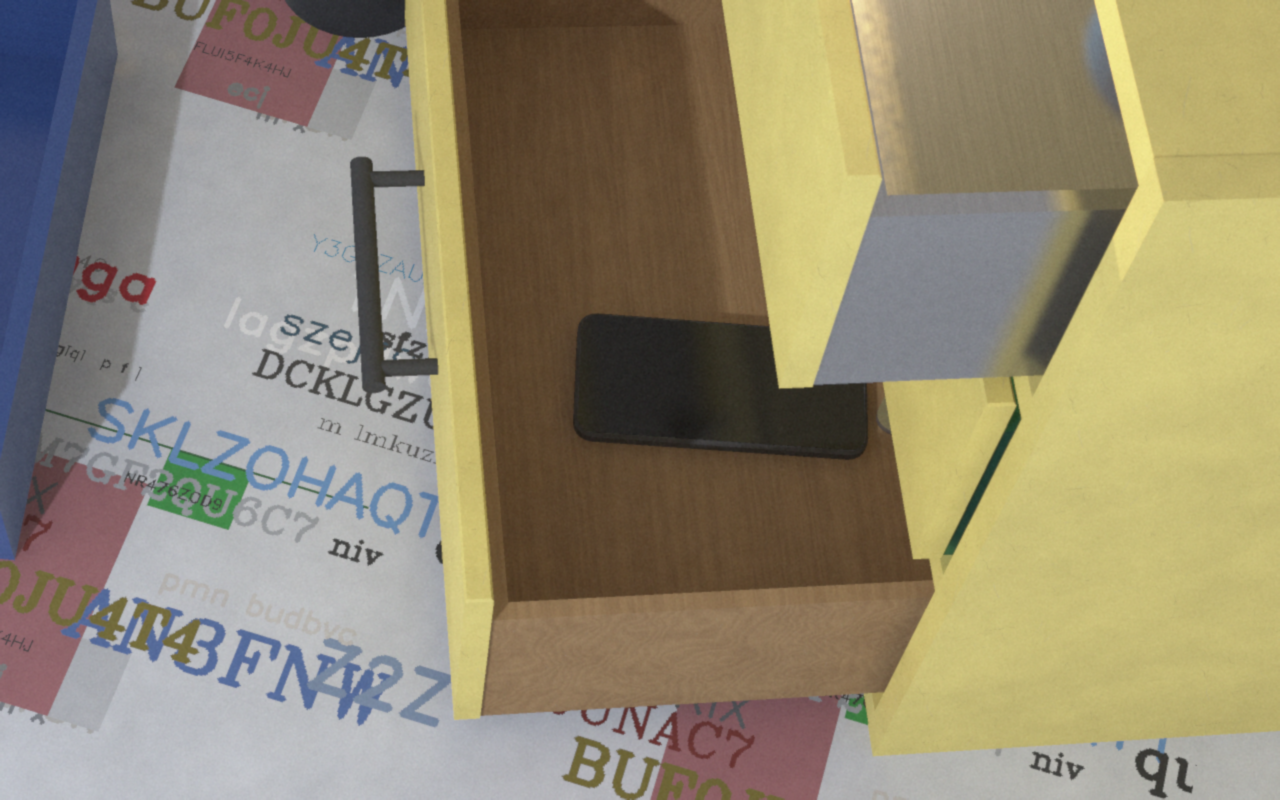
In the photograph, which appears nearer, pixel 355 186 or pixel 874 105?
pixel 874 105

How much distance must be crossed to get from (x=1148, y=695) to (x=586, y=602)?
272 mm

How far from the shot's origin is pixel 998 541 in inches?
36.81

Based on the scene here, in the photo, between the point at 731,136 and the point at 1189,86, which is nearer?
the point at 1189,86

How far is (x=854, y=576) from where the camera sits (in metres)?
1.16

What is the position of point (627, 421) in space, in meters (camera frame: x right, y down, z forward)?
(-0.006, 0.011, 1.182)

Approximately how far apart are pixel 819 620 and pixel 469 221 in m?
0.24

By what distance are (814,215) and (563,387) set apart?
42.5cm

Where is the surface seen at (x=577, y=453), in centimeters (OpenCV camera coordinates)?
(-3.1, 2.6, 118.0)

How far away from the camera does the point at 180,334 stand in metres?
1.21

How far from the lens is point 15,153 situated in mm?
1249

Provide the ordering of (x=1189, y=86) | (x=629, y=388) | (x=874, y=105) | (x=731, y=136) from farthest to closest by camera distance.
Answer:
(x=731, y=136) > (x=629, y=388) > (x=874, y=105) > (x=1189, y=86)

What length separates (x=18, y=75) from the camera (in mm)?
1273

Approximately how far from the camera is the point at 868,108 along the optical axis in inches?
29.76

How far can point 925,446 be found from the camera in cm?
97.3

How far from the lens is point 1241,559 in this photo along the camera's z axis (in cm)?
97.5

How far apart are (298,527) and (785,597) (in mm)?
263

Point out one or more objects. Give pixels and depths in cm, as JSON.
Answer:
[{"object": "phone", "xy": [705, 391], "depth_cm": 119.4}]
